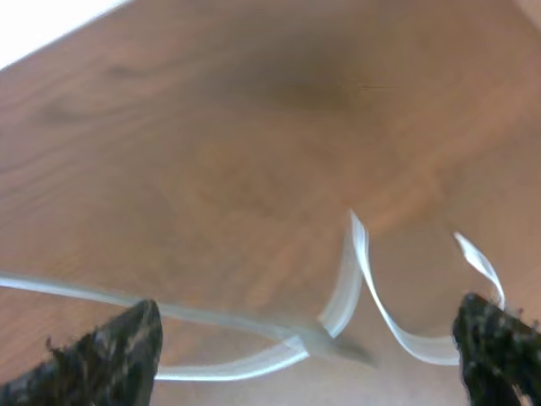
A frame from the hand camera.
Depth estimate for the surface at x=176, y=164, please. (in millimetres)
Approximately 352 mm.
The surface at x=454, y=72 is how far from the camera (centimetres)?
Its depth is about 33.3 cm.
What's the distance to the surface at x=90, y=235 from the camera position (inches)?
Looks like 13.8 in.
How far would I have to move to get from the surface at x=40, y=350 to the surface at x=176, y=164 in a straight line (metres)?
Around 0.203 m, point to point.
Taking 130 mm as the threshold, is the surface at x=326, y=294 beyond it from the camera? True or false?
true
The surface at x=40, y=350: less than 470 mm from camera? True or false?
true
